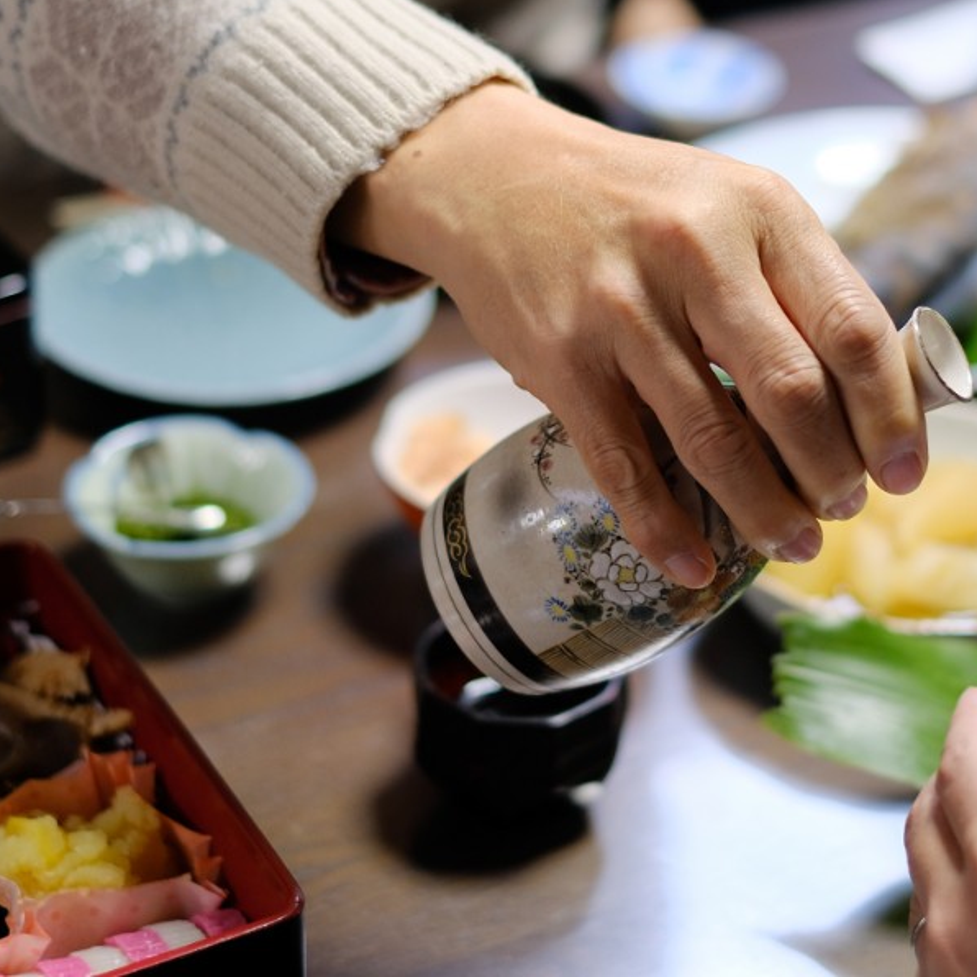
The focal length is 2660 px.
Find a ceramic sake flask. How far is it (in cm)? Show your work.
Location: (581, 556)
Edges: (443, 620), (969, 376)
Apparent size = √((969 - 443)² + (620 - 376)²) = 580 px
Physical size ≈ 15.5 cm
Distance from the camera = focal length × physical size / apparent size = 2660 × 15.5 / 580 = 71.1 cm
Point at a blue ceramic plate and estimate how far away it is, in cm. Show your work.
Location: (199, 318)
Edges: (33, 287), (407, 349)
Apparent size = √((407 - 33)² + (349 - 287)²) = 379 px
Physical size ≈ 14.1 cm
Distance from the camera = focal length × physical size / apparent size = 2660 × 14.1 / 379 = 99.0 cm
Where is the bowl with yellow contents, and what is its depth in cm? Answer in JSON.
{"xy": [963, 540], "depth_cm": 86.6}
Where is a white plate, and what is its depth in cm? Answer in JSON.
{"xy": [876, 146], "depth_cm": 113.3}
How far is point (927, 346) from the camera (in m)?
0.680
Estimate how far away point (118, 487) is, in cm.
86.4
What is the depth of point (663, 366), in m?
0.693
